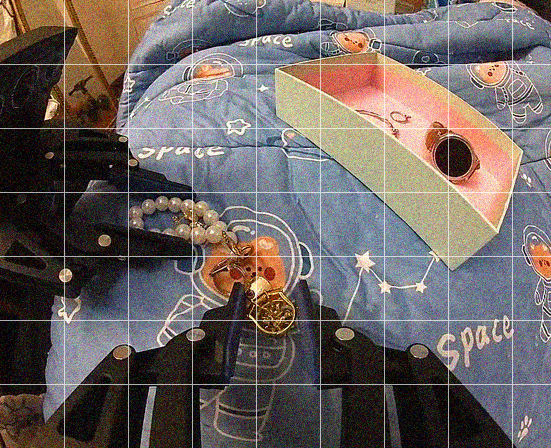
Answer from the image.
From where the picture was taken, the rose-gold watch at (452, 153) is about 6.3 inches away.
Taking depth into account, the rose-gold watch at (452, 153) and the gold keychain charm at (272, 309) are 7.2 inches apart.
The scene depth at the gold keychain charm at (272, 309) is 4.6 inches.
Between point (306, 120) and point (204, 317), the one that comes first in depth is point (204, 317).
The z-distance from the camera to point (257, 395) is 3.8 inches.
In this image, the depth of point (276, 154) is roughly 7.3 inches.
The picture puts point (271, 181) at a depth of 6.6 inches.
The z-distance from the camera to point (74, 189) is 6.2 inches.
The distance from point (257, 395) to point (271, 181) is 5.2 inches.
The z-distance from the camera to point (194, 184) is 6.6 inches.
